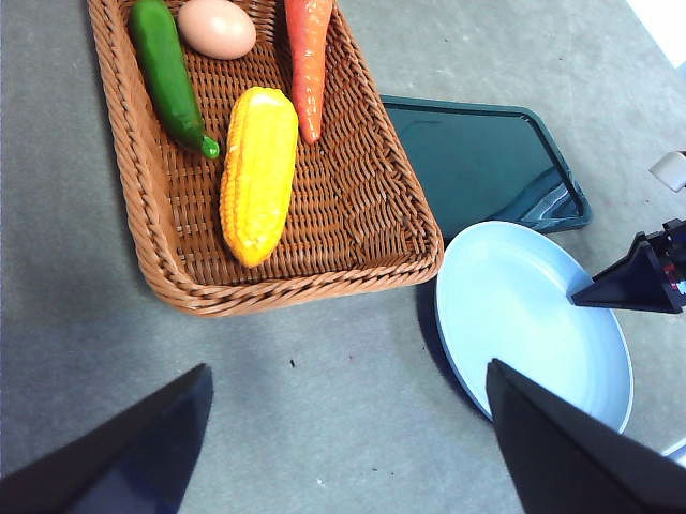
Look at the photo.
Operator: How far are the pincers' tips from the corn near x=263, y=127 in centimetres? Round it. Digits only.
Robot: 24
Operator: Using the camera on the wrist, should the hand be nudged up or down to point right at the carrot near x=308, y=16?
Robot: up
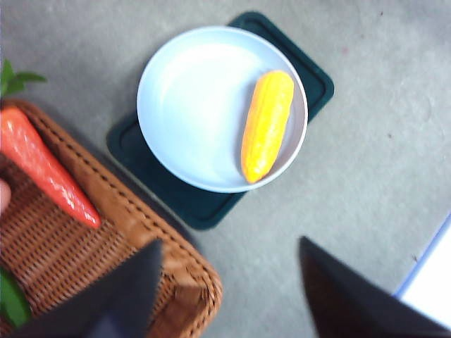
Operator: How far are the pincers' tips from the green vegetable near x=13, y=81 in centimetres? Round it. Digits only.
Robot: 28
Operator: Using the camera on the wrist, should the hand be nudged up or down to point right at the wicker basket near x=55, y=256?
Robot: down
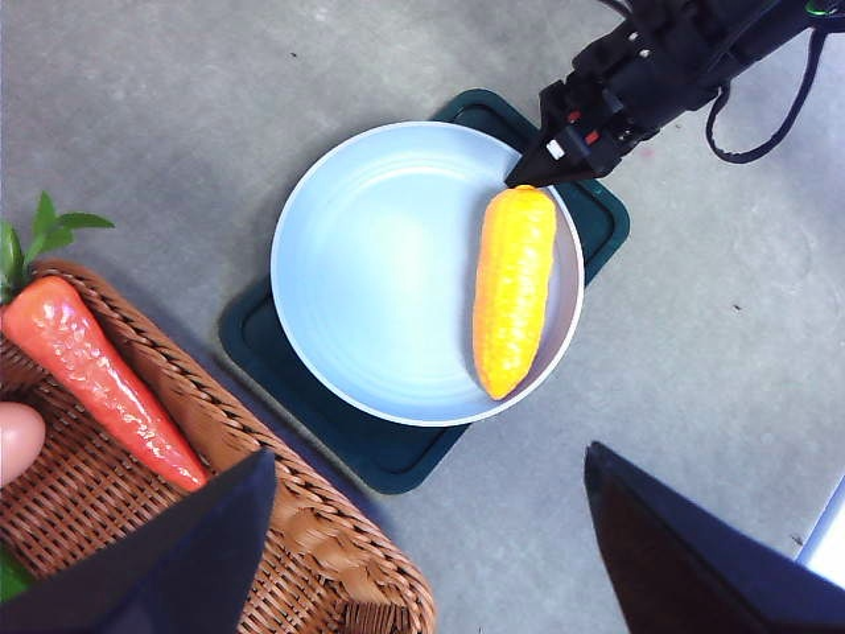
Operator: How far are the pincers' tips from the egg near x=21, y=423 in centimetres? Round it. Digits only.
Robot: 29
